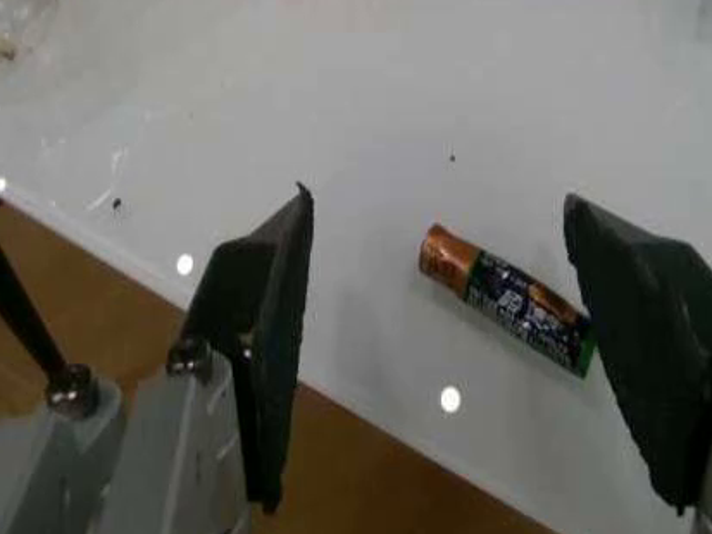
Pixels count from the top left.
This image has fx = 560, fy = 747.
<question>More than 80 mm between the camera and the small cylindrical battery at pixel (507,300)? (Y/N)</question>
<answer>Y.</answer>
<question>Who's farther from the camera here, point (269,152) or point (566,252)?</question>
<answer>point (269,152)</answer>
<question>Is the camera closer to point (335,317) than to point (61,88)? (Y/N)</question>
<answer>Y.</answer>
